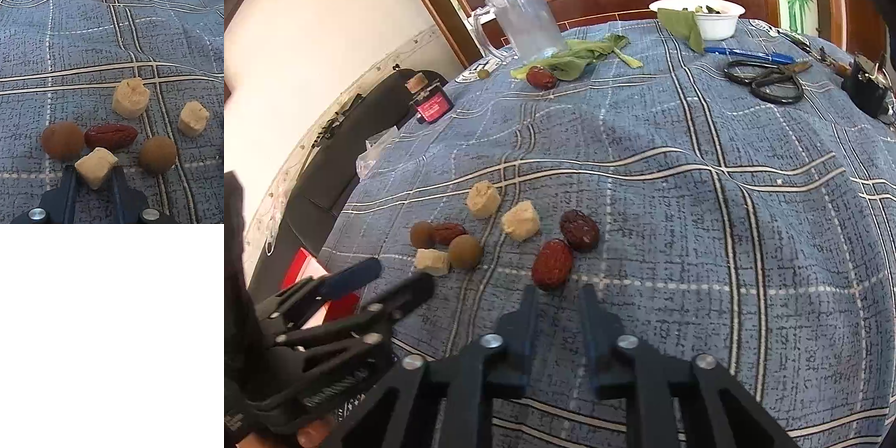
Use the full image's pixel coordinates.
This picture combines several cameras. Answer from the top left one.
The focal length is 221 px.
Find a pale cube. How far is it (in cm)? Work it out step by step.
Pixel: (96, 167)
Endpoints: (83, 178), (113, 153)
Span in the image = sqrt((113 - 83)^2 + (178 - 153)^2) = 39 px
Real span ≈ 2.1 cm
Distance from the camera = focal length * real span / span in the image = 221 * 2.1 / 39 = 11.9 cm
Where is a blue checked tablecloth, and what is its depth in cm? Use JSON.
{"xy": [10, 59], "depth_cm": 18.4}
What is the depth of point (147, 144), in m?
0.124
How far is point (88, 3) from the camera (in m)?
0.240
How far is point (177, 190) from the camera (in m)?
0.123
